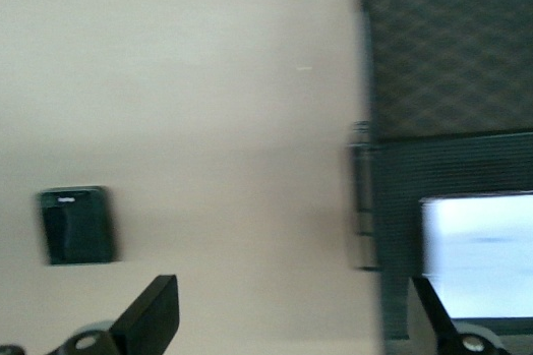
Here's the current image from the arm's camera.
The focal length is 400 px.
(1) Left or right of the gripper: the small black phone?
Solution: Left
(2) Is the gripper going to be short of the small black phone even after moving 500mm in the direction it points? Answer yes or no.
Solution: No
